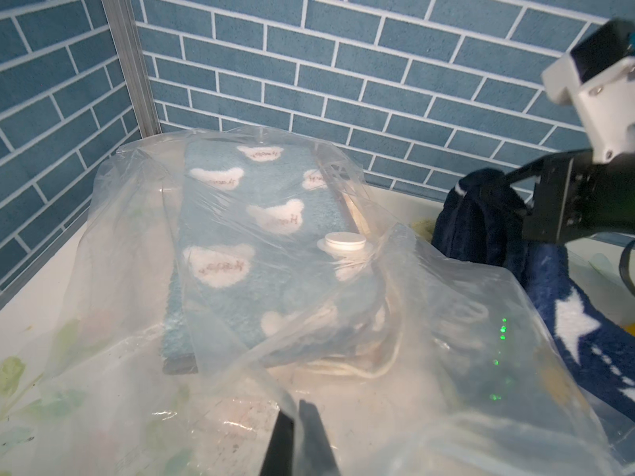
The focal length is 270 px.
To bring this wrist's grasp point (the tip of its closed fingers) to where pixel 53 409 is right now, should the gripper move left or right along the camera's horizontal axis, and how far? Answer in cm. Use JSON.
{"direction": "left", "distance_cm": 25.4}

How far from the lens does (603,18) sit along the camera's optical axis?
1.363 feet

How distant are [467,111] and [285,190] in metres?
0.38

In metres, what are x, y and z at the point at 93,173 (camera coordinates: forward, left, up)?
(0.453, 0.403, 0.107)

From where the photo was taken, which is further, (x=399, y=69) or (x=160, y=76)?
(x=160, y=76)

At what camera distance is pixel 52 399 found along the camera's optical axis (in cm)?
23.7

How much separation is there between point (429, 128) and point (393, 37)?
159mm

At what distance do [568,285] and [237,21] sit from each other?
569mm

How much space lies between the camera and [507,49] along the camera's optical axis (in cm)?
44.5

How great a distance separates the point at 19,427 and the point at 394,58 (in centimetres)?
64.6

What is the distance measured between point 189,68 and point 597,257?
871 mm

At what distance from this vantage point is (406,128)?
0.53 meters

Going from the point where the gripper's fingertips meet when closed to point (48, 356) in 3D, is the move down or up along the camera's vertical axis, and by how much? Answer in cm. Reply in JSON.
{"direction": "down", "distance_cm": 6.5}

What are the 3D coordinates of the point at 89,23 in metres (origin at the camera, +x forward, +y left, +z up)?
(0.410, 0.357, 0.315)

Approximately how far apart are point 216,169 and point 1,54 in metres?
0.27

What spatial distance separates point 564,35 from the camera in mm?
429

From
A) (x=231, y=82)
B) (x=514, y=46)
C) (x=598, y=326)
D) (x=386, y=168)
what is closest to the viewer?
(x=598, y=326)

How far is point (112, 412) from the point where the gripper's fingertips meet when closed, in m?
0.27

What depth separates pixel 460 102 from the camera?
1.633 ft

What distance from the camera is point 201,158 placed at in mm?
376

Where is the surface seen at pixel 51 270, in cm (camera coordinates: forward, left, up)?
(32.1, 35.1, -4.0)

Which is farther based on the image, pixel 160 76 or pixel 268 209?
pixel 160 76

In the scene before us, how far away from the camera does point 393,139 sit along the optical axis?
55.0 cm

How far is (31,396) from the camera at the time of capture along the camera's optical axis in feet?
0.77

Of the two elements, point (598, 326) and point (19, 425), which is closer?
point (19, 425)

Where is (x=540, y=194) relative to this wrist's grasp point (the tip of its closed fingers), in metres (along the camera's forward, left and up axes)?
(0.145, -0.189, 0.089)

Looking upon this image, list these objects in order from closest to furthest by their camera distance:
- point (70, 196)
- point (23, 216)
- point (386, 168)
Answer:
point (23, 216) < point (70, 196) < point (386, 168)
